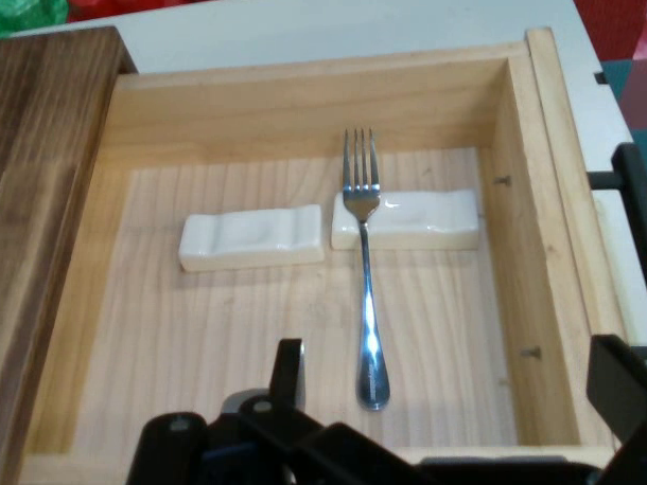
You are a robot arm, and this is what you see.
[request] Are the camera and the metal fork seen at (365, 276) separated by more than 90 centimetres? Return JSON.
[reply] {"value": false}
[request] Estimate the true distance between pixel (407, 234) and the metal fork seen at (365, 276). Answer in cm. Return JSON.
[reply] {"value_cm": 4.3}
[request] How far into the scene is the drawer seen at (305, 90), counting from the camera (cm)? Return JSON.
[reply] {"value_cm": 46.3}
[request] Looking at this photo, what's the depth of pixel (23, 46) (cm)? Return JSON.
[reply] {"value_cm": 47.6}
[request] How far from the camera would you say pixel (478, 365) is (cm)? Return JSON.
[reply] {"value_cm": 41.8}
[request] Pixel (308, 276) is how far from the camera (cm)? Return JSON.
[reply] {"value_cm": 46.8}
